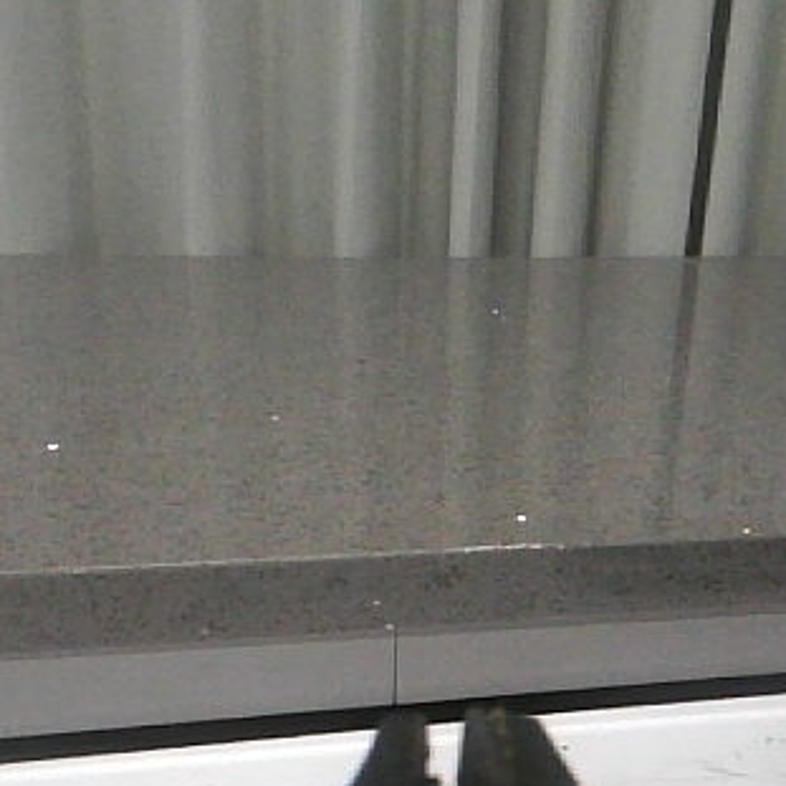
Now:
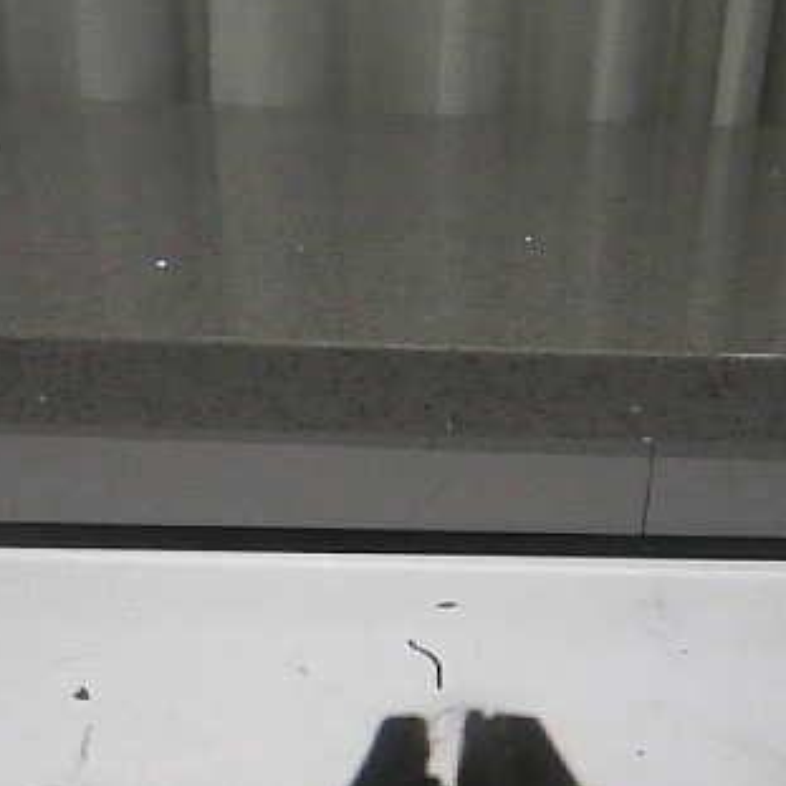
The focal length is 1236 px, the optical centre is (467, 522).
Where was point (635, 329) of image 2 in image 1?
[372, 525]
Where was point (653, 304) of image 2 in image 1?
[388, 492]
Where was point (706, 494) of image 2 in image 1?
[447, 666]
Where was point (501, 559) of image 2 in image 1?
[264, 745]
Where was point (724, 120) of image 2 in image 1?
[459, 249]
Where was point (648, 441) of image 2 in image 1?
[389, 627]
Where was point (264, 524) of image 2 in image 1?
[31, 734]
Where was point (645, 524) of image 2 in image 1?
[395, 697]
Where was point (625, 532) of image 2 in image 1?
[378, 705]
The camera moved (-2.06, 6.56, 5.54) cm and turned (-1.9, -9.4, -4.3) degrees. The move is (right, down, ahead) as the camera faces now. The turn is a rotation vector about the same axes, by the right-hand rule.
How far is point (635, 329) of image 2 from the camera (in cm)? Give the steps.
Same point in image 1: (372, 525)
Lens distortion: small
Without the rotation = (372, 525) rotated by (1.9, 9.4, 4.3) degrees = (577, 484)
Parallax in y = 484 − 329 = 155 px
Pixels from centre = 484 − 522 = -38 px
Depth = (focal length × move down − pixels from centre × move ahead) / parallax = (1236 × 6.56 − (-38) × 5.54) / 155 = (8108.16 − (-210.52)) / 155 = 8318.68 / 155 = 53.7 cm
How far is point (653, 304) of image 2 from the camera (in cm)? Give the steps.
Same point in image 1: (388, 492)
Lens distortion: small
Without the rotation = (388, 492) rotated by (1.9, 9.4, 4.3) degrees = (595, 453)
Parallax in y = 453 − 304 = 149 px
Pixels from centre = 453 − 522 = -69 px
Depth = (focal length × move down − pixels from centre × move ahead) / parallax = (1236 × 6.56 − (-69) × 5.54) / 149 = (8108.16 − (-382.26)) / 149 = 8490.42 / 149 = 57.0 cm
